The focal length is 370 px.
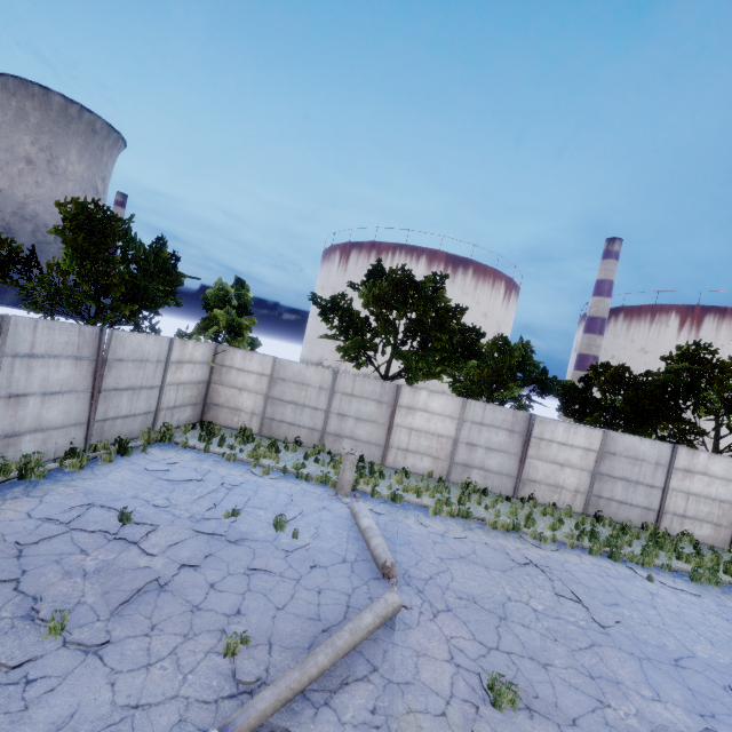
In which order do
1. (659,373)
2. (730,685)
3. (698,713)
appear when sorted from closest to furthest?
1. (698,713)
2. (730,685)
3. (659,373)

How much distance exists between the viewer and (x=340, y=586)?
719 cm

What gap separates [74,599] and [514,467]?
586 inches

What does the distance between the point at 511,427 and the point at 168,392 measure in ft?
46.4

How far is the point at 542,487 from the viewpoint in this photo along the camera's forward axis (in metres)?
15.6

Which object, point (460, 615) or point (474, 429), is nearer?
point (460, 615)

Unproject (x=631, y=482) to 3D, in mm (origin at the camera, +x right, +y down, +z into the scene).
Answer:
(11108, 4849, 15289)

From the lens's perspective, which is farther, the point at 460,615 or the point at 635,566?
the point at 635,566

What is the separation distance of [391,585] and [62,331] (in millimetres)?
10292

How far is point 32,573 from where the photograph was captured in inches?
229

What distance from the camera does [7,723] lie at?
377cm

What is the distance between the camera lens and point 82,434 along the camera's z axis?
10.7m

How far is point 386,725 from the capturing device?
181 inches

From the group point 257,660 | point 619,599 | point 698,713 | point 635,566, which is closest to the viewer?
point 257,660

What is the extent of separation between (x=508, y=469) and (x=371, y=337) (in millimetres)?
9399

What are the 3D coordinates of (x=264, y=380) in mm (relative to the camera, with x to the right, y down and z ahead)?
(-4663, 659, 16859)

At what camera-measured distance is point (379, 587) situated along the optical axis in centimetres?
742

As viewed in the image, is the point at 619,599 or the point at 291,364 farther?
the point at 291,364

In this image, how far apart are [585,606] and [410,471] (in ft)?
25.1

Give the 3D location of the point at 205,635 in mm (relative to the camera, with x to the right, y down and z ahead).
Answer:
(-2355, 3947, 5363)

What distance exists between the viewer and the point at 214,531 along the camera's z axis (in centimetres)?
800

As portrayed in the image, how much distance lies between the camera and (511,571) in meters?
9.28

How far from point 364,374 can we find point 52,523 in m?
72.9
